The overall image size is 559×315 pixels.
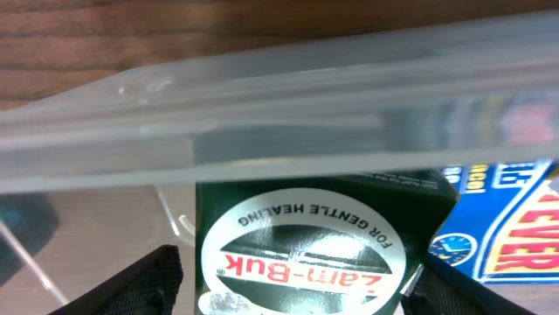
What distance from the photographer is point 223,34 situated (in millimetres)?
114

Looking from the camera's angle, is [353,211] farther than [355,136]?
No

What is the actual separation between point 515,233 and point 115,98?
181 millimetres

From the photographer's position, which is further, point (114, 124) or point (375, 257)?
point (114, 124)

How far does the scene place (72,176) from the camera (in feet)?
0.528

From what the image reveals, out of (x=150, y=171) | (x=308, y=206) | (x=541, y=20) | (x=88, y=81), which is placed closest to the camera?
(x=308, y=206)

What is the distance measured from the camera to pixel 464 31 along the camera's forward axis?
0.103m

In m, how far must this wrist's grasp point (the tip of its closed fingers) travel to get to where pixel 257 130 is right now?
0.059

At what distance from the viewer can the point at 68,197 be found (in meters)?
0.170

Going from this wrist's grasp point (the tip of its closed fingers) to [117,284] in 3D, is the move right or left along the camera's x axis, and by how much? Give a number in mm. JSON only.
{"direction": "left", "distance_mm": 38}

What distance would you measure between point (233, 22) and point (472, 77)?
0.316 ft

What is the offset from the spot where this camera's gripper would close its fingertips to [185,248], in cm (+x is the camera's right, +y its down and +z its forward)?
(-6.1, 2.4, 8.5)

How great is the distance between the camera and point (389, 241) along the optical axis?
0.073 m

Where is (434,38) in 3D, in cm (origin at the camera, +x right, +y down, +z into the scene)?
(5.7, -4.5, 10.5)

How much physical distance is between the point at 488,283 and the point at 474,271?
1.1cm

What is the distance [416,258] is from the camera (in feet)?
0.257

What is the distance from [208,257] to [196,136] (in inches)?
2.90

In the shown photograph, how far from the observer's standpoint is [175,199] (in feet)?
0.526

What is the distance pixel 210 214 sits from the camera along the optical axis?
0.240 feet

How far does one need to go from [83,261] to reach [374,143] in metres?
0.213

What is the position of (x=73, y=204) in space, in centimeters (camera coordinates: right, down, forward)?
(-12.8, 2.9, 17.3)

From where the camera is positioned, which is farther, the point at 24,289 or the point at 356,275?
the point at 24,289

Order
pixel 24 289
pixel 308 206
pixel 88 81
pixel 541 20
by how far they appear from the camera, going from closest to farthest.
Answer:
pixel 308 206, pixel 541 20, pixel 88 81, pixel 24 289

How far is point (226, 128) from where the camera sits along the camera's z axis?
5.22 inches

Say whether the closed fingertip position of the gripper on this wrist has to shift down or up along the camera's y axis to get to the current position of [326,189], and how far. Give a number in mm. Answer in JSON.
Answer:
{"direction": "up", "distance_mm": 26}

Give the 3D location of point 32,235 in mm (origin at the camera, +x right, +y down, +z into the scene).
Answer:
(-170, 53, 192)

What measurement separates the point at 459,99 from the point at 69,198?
0.214m
